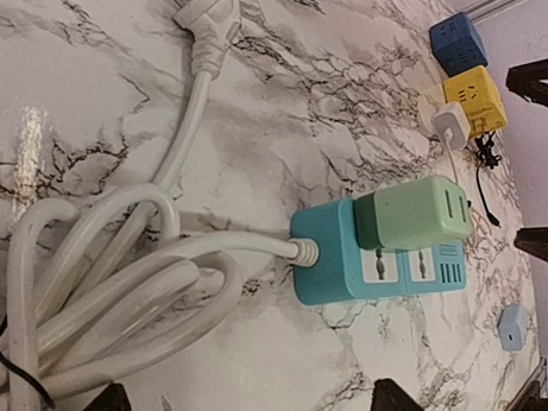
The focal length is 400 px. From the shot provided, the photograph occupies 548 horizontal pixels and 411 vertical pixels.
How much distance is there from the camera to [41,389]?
0.077 m

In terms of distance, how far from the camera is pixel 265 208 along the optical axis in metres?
0.194

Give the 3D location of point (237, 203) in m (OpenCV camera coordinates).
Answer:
(-0.017, -0.001, 0.182)

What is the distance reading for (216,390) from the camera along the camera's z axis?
15.0 cm

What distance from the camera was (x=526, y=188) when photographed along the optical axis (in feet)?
2.199

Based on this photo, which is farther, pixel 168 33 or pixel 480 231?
pixel 480 231

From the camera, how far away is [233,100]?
0.197 meters

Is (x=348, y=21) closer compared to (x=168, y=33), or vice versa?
(x=168, y=33)

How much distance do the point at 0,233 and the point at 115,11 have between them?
112mm

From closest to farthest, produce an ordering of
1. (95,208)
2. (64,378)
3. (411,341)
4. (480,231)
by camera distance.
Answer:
1. (64,378)
2. (95,208)
3. (411,341)
4. (480,231)

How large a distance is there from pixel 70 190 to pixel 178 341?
0.067 meters

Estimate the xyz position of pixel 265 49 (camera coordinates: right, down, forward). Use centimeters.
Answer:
(-0.4, -9.2, 22.6)

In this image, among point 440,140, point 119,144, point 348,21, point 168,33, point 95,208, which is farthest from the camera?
point 440,140

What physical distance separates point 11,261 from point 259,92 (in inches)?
6.28

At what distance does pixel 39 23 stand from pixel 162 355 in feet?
0.443

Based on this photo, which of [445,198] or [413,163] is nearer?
[445,198]

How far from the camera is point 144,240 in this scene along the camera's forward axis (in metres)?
0.145

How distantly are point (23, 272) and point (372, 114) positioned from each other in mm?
268

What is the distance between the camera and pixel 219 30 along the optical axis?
17.2cm

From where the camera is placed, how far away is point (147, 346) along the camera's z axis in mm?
101

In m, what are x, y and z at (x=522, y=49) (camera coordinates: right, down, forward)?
(0.523, -0.319, 0.687)

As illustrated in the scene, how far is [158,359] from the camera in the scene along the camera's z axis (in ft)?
0.333

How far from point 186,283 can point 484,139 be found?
0.490 m
